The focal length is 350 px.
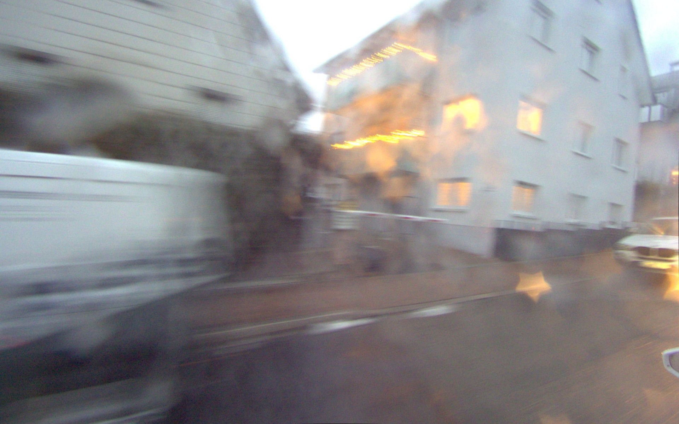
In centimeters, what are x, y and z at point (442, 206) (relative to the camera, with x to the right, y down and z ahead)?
(350, -27, 1210)

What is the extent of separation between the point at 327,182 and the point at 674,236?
28.2 ft

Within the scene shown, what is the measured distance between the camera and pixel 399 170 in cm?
1317

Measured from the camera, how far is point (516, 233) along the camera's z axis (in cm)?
1027

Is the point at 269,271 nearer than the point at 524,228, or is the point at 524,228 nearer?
the point at 269,271

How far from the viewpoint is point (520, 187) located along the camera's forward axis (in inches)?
449

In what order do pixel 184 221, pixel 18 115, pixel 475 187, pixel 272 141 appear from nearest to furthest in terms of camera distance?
pixel 184 221 → pixel 18 115 → pixel 272 141 → pixel 475 187

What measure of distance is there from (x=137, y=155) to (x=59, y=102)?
1.15 meters

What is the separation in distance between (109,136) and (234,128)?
220 centimetres

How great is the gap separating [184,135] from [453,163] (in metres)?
8.90

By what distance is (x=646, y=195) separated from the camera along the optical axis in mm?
16279

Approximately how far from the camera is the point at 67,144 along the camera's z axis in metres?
4.54

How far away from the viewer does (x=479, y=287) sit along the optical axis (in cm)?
711

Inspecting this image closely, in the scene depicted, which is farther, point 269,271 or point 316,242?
point 316,242

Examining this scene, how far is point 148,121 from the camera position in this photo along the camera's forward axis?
16.9 feet

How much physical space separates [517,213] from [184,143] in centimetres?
1017

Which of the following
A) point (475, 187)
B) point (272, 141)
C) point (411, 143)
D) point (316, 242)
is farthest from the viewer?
point (411, 143)

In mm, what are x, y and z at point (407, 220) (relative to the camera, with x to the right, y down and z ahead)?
(1698, 154, 9011)

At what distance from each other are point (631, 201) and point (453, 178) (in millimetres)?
11324

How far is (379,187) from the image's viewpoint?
14863mm

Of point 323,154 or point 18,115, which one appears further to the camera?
point 323,154

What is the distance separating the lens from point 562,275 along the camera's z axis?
8670mm

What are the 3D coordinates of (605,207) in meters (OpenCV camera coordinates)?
(10.99, -0.28, 14.54)
